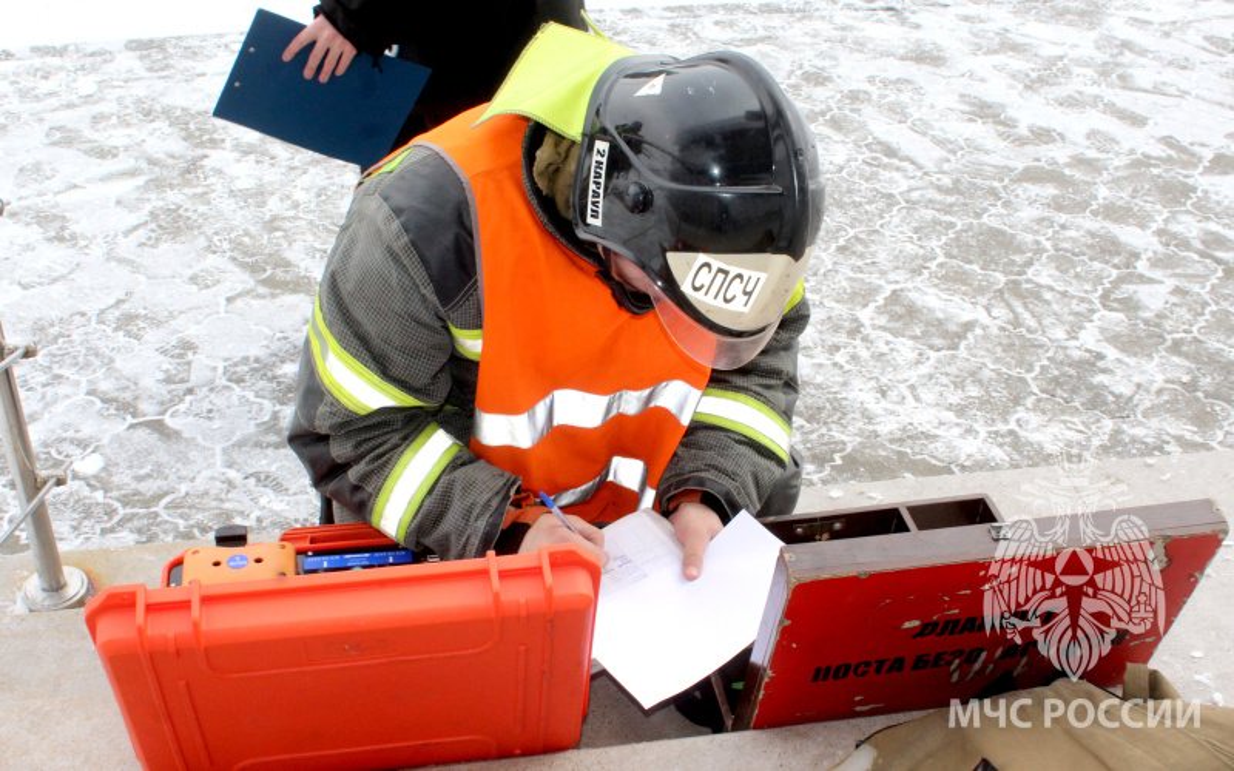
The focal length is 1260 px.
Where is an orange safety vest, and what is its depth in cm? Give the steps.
Pixel: (562, 349)
Endpoints: (463, 114), (630, 509)
Span in the image = √((630 − 463)² + (509 − 114)²) = 429 px
True span ≈ 45.2 cm
Depth = focal length × true span ÷ span in the image = 1260 × 45.2 ÷ 429 = 132.8 cm
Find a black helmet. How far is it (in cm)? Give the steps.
Pixel: (701, 195)
Endpoints: (657, 56), (753, 355)
Span in the image = √((753 − 657)² + (355 − 56)²) = 314 px
True span ≈ 28.5 cm
Depth = focal length × true span ÷ span in the image = 1260 × 28.5 ÷ 314 = 114.4 cm
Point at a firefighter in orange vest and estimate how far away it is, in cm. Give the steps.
Pixel: (571, 310)
Endpoints: (326, 518), (798, 111)
Span in the image = √((798 − 326)² + (518 − 111)²) = 623 px
True span ≈ 62.0 cm
Depth = focal length × true span ÷ span in the image = 1260 × 62.0 ÷ 623 = 125.4 cm
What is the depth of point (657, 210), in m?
1.144
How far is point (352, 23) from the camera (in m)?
1.784
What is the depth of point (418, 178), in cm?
123.1
